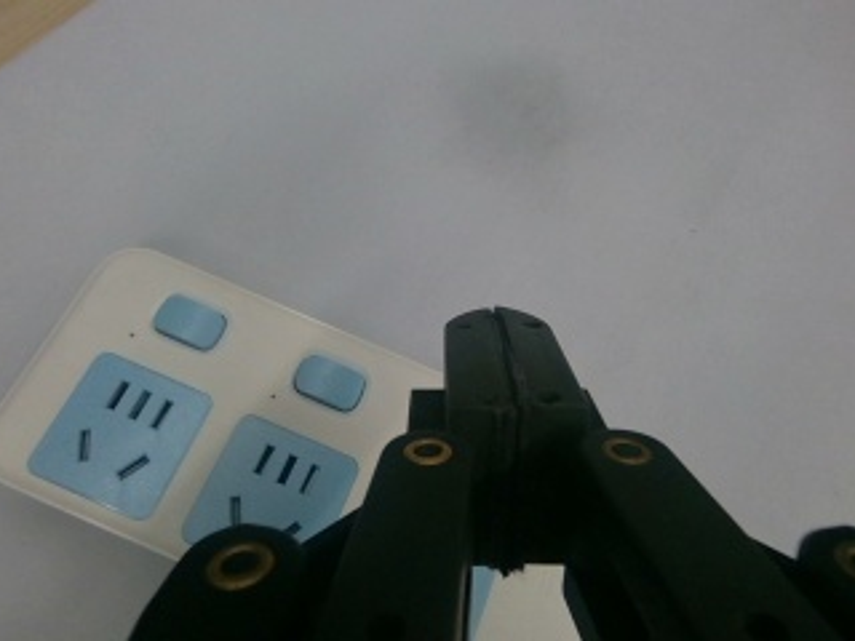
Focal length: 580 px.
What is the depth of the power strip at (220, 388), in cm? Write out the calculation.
True size ≈ 6.9 cm
Endpoints: (152, 549), (260, 296)
Size in pixels = √((260 - 152)² + (549 - 296)²) = 275 px
Depth = focal length × true size / size in pixels = 580 × 6.9 / 275 = 14.6 cm
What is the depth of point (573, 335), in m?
0.204
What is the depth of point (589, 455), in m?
0.073
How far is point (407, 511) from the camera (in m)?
0.062
